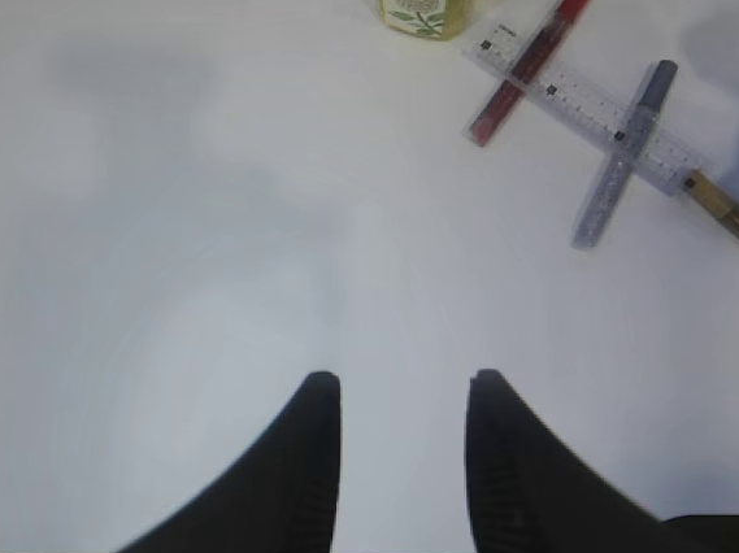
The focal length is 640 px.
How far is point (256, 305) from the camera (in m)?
0.40
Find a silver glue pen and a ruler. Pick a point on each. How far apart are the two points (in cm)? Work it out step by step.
Silver glue pen: at (621, 151), depth ≈ 39.7 cm
Ruler: at (586, 110), depth ≈ 40.7 cm
Gap across the image ≈ 3.3 cm
Depth gap = 40.7 − 39.7 = 1.0 cm
Distance = √(gap across the image² + depth gap²) = √(3.3² + 1.0²) = 3.4 cm
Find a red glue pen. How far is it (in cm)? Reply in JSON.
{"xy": [534, 56], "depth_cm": 40.6}
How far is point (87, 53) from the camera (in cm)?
42.8
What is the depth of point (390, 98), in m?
0.41
